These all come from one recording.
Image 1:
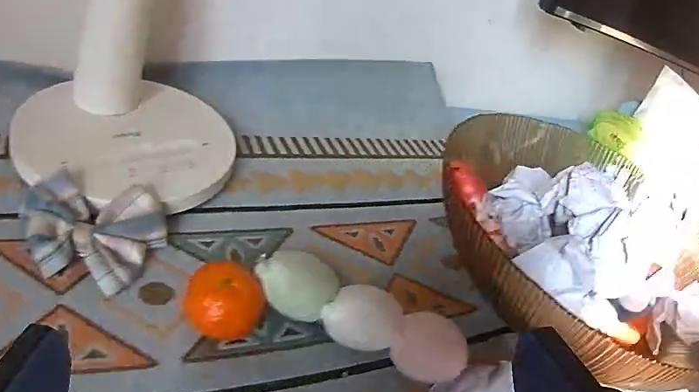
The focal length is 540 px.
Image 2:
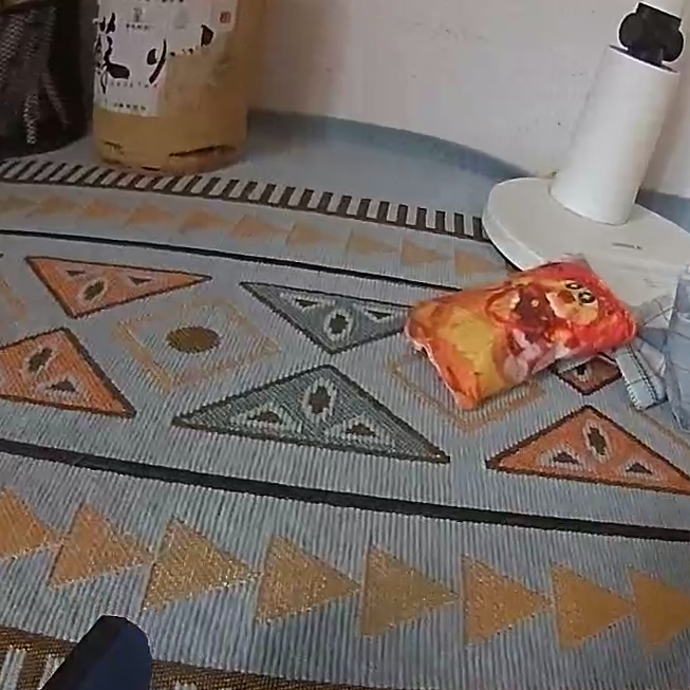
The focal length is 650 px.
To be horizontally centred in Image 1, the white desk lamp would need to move right.
